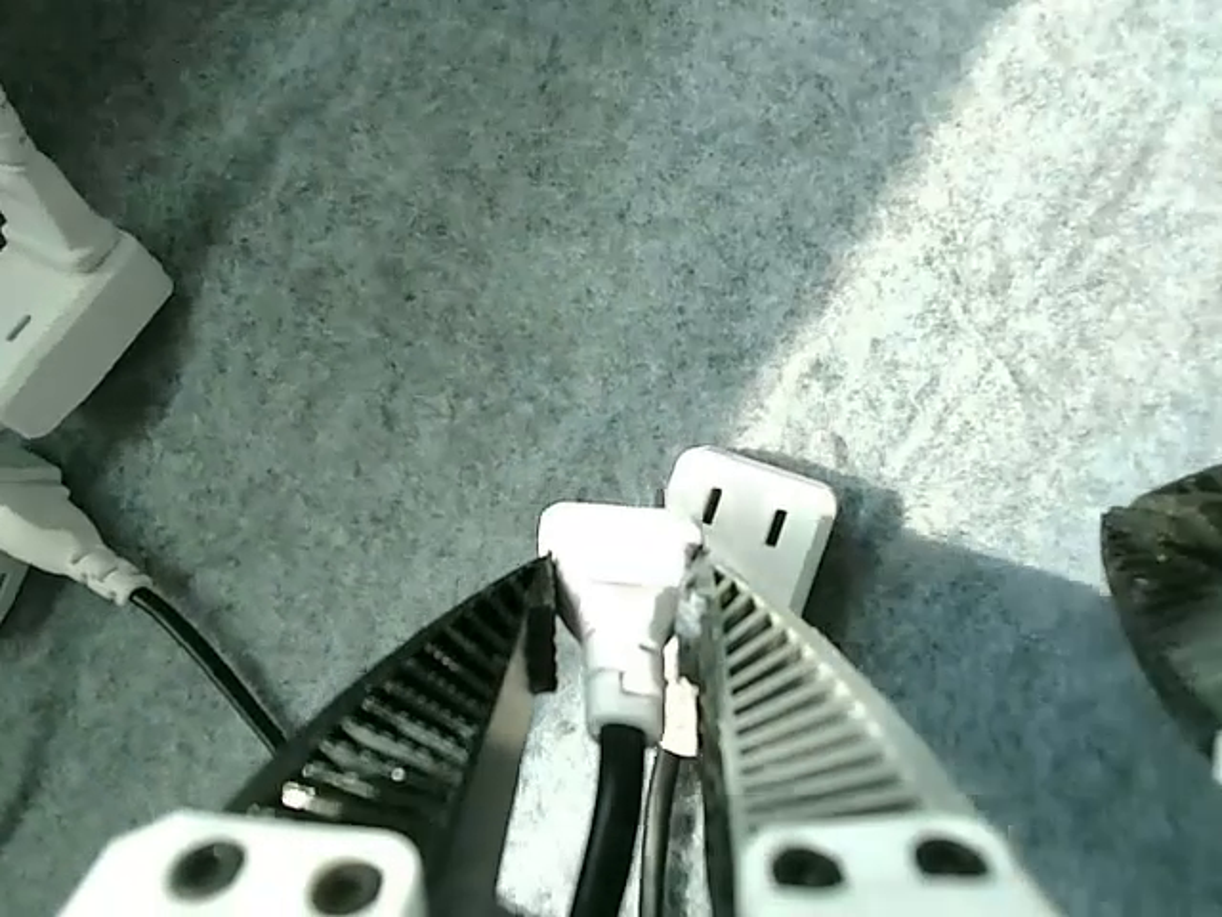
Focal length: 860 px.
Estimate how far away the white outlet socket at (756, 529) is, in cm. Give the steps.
True size ≈ 3.0 cm
Edge pixels: (664, 496), (821, 552)
Apparent size = √((821 - 664)² + (552 - 496)²) = 167 px
Distance = focal length · true size / apparent size = 860 · 3.0 / 167 = 15.4 cm
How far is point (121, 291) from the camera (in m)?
0.20
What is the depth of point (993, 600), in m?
0.16
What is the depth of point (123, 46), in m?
0.22
